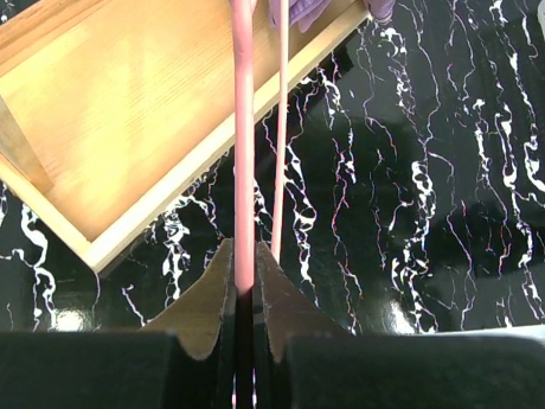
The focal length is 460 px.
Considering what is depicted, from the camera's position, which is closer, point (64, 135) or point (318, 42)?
point (64, 135)

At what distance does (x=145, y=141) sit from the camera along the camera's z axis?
0.487 m

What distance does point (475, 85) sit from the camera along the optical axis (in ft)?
2.062

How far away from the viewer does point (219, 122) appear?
51.4 centimetres

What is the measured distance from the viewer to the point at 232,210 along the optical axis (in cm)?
49.8

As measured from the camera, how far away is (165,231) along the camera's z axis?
0.475 m

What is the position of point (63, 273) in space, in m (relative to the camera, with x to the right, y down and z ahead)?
(-0.202, 0.066, 0.439)

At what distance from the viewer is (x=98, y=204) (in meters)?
0.458

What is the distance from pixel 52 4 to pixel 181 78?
150mm

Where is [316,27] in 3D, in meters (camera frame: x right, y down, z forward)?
(0.054, -0.217, 0.562)

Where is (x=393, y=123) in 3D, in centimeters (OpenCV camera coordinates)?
(15.1, -10.1, 57.9)

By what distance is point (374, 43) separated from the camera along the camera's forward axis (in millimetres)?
605

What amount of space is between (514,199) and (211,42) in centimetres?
42.7

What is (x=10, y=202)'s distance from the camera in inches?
17.44

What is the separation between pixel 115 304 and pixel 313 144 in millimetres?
279

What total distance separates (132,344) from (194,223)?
45.8cm

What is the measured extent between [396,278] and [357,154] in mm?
150

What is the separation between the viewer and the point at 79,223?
0.449 m

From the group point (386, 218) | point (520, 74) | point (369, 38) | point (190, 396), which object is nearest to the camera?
point (190, 396)

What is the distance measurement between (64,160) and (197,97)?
0.158 metres

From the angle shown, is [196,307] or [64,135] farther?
[64,135]

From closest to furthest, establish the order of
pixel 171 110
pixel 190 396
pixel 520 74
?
pixel 190 396
pixel 171 110
pixel 520 74
